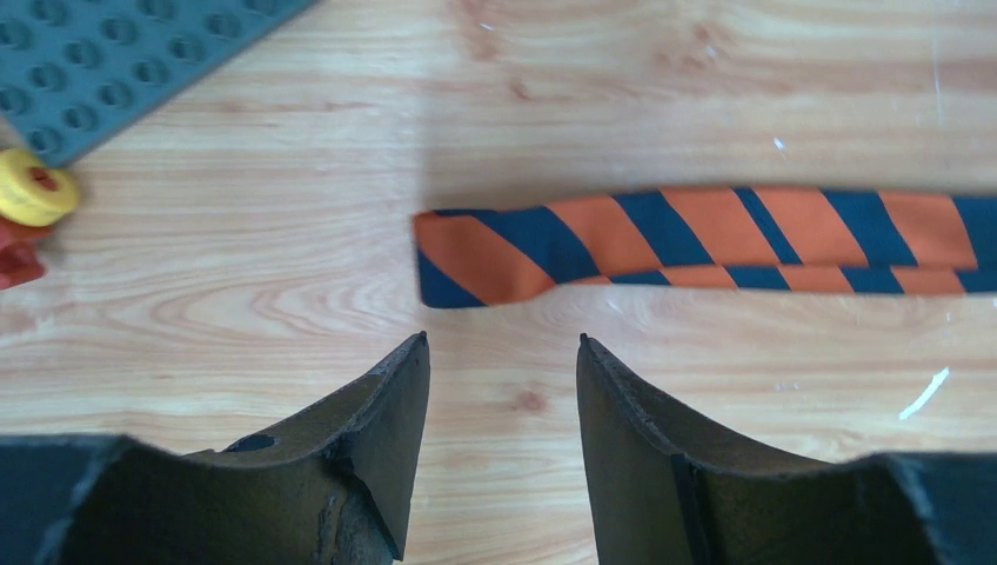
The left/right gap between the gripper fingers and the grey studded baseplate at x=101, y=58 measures 147 millimeters to the left.
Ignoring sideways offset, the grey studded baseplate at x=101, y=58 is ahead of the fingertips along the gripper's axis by 99 millimeters.
